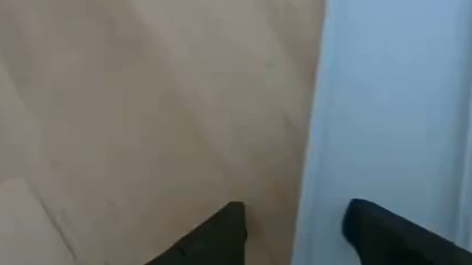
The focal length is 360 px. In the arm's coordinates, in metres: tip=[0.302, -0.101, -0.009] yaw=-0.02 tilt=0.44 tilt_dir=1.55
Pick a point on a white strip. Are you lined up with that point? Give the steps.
White strip: pixel (405, 74)
Spot straight below the gripper: (301, 208)
Offset right in the image ≈ 0.034 m
Offset up in the image ≈ 0.043 m
Image right, in the arm's axes = (cos(yaw), sin(yaw)) = (cos(-0.02), sin(-0.02)) = (1.000, -0.020)
Image up, in the arm's axes = (-sin(yaw), cos(yaw)) = (0.020, 1.000)
Move = offset right × image right + offset up × image up = 0.034 × (1.000, -0.020) + 0.043 × (0.020, 1.000) = (0.035, 0.042) m
Goal = tip + move = (0.302, -0.101) + (0.035, 0.042) = (0.337, -0.059) m
Distance to move = √(0.035² + 0.042²) = 0.055 m
Lined up (within 0.02 m)? 0.055 ≥ 0.02, so no
